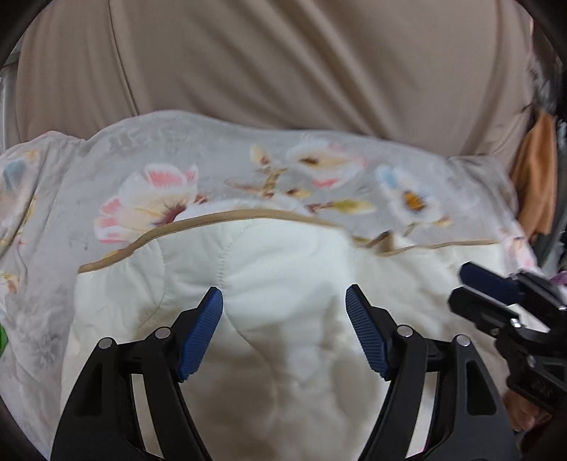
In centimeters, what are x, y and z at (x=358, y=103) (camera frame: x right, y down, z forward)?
(17.9, -30.4, 43.2)

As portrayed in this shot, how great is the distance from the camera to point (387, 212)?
36.5 centimetres

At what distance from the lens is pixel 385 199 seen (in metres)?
0.379

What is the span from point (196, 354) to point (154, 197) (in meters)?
0.315

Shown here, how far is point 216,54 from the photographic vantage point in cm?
31.0

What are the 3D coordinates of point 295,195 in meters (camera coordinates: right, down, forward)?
(0.020, -0.060, 0.355)

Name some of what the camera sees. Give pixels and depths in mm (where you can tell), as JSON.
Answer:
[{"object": "orange cloth", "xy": [535, 177]}, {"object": "cream quilted garment", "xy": [284, 270]}, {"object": "beige curtain", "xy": [284, 57], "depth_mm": 330}, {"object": "grey floral blanket", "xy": [220, 153], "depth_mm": 415}]

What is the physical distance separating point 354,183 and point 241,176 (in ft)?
0.680

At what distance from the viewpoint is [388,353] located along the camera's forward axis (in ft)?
0.209

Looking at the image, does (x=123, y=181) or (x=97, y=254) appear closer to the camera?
(x=97, y=254)

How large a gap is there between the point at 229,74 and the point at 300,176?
0.265 metres

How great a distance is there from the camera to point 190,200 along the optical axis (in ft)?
1.047

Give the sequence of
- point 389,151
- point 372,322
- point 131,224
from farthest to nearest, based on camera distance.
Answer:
point 389,151 → point 131,224 → point 372,322

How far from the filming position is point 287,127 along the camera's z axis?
482mm

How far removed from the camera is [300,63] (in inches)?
13.47

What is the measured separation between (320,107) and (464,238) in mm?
437

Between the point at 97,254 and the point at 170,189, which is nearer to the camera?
the point at 97,254

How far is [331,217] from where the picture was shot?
34.4cm
